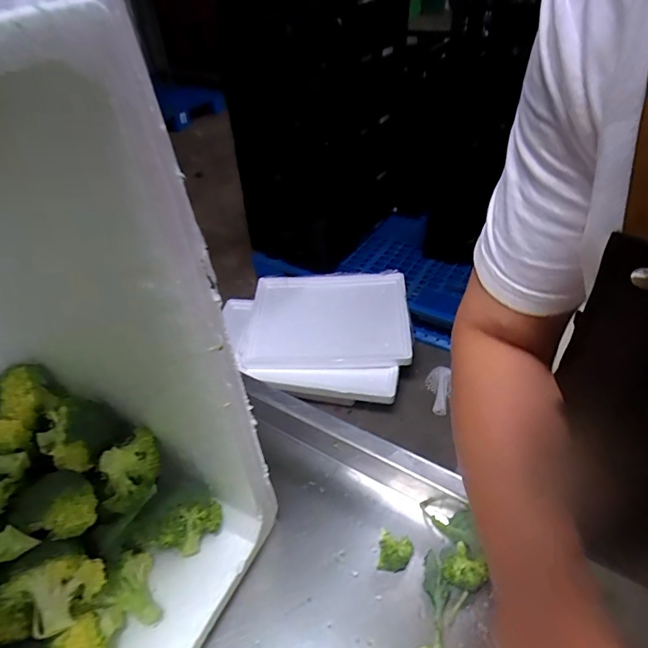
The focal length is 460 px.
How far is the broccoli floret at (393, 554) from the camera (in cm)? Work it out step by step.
Edges: (388, 531), (388, 572)
Physical size ~ 3.6 cm
Size in pixels = 572 - 531 = 41 px
Depth = focal length * physical size / size in pixels = 460 * 3.6 / 41 = 40.4 cm
